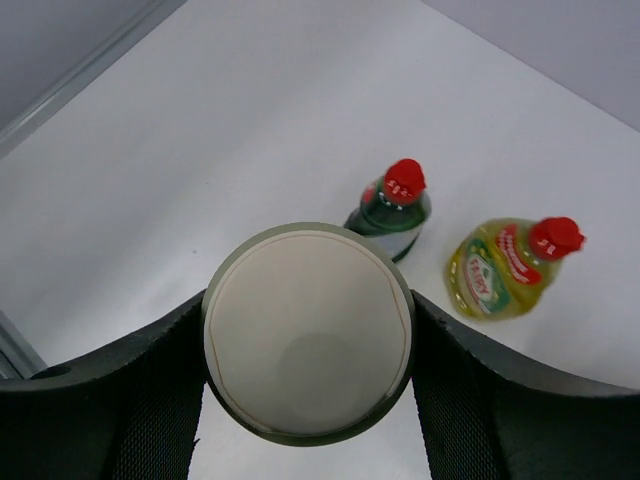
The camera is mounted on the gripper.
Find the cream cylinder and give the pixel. (308, 318)
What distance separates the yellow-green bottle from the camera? 12.2 inches
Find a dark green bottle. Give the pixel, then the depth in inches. (392, 208), 11.8 inches
